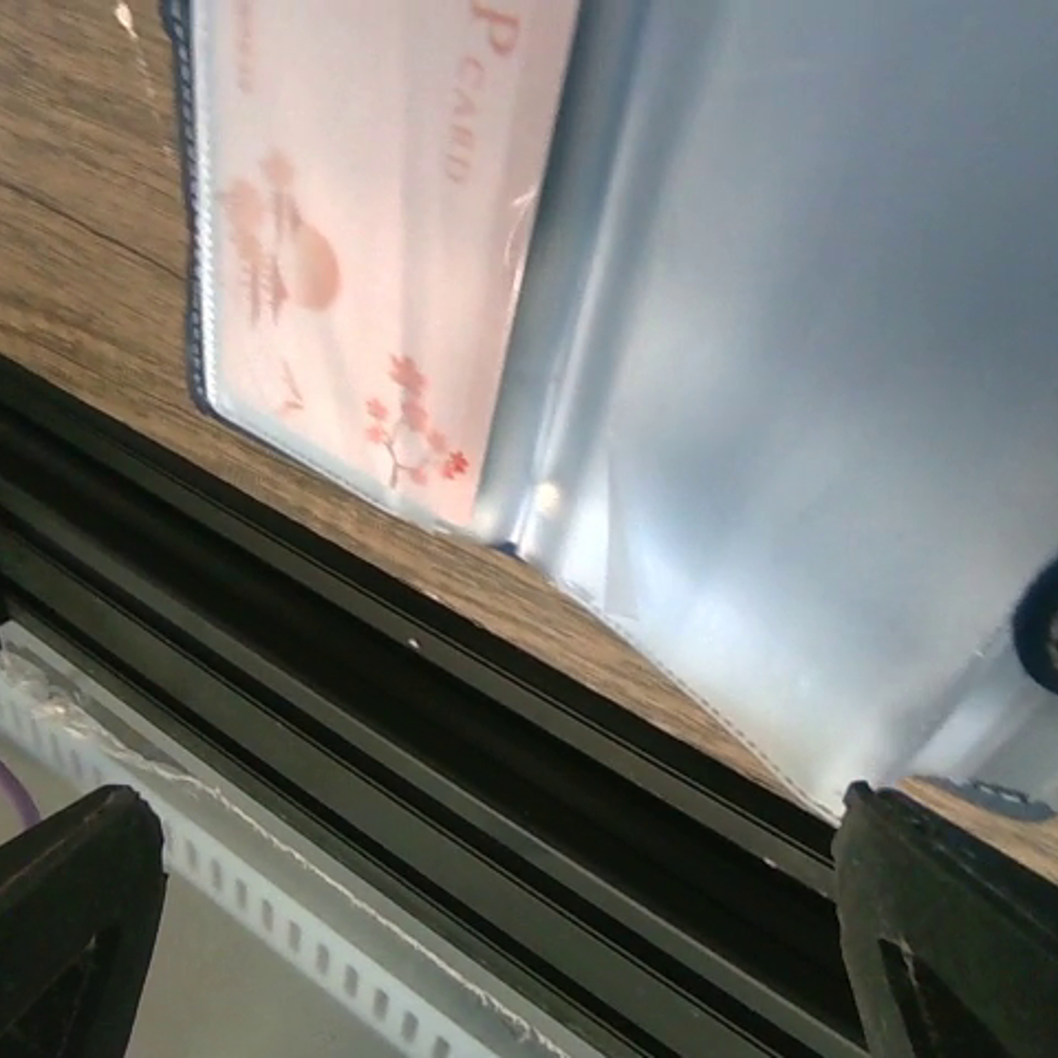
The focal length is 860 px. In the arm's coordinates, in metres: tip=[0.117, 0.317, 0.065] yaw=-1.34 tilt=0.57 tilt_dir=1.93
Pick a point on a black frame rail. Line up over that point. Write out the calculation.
Black frame rail: at (633, 882)
Spot straight below the gripper: (645, 656)
Gap right in the image ≈ -0.004 m
Gap up in the image ≈ -0.069 m
Image right, in the arm's axes = (cos(yaw), sin(yaw)) = (cos(-1.34), sin(-1.34)) = (0.229, -0.973)
Image up, in the arm's axes = (-sin(yaw), cos(yaw)) = (0.973, 0.229)
Move = gap right · image right + gap up · image up = -0.004 · (0.229, -0.973) + (-0.069) · (0.973, 0.229) = (-0.068, -0.012) m
Goal = tip + move = (0.117, 0.317) + (-0.068, -0.012) = (0.049, 0.305) m
Length of the move = √((-0.068)² + (-0.012)²) = 0.069 m
Lined up already (within 0.02 m)? 0.069 ≥ 0.02, so no
